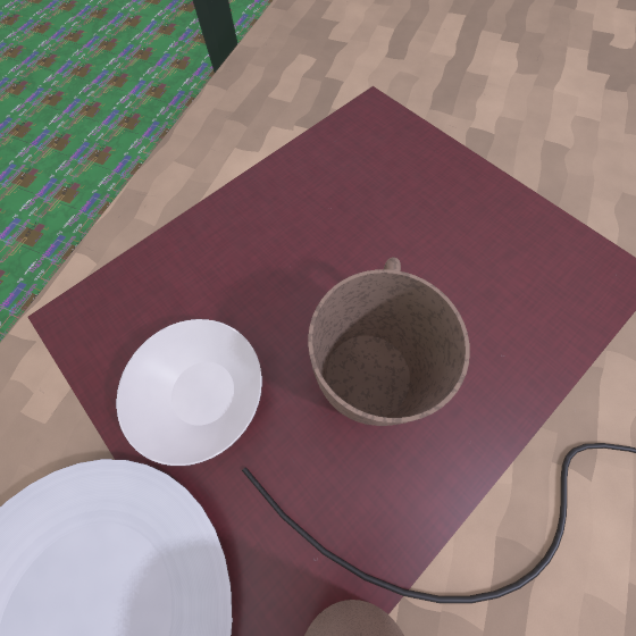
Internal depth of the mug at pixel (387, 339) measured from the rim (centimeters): 10
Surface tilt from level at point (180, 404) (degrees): 0
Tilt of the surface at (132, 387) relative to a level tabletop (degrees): 48
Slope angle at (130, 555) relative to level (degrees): 0
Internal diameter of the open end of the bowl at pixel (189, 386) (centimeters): 11
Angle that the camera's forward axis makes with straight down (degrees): 22
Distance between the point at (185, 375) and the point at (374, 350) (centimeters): 17
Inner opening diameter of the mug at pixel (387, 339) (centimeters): 9
